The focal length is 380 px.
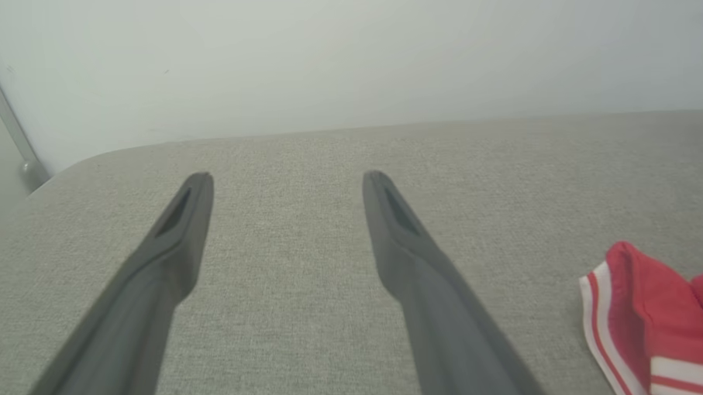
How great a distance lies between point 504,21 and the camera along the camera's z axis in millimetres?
589

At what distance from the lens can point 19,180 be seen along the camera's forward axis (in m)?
0.696

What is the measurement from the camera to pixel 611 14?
585 millimetres

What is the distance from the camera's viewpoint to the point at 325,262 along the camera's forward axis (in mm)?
280

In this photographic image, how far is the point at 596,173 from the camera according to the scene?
0.353 meters

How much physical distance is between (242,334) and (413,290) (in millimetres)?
187

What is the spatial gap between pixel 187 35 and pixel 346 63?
274 mm

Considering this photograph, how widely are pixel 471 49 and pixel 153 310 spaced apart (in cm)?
64.6

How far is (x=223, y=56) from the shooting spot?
0.611 meters

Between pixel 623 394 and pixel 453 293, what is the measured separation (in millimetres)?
190

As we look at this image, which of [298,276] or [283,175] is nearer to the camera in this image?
[298,276]

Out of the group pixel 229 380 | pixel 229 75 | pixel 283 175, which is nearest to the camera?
pixel 229 380

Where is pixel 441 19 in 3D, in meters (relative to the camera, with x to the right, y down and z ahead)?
(0.141, -0.278, 0.585)

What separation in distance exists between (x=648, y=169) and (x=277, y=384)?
0.354 metres

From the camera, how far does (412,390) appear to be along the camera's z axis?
0.211 metres

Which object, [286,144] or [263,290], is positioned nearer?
[263,290]

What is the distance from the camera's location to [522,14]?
0.583m

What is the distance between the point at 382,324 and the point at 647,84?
2.223 ft

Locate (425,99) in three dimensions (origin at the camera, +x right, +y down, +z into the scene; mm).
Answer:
(127, -170, 662)

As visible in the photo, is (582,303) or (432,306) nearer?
(432,306)

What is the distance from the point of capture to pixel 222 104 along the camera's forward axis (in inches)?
26.16

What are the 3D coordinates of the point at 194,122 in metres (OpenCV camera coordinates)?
(-0.301, -0.142, 0.688)

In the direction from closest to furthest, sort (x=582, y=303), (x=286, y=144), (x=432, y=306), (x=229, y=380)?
(x=432, y=306) → (x=229, y=380) → (x=582, y=303) → (x=286, y=144)
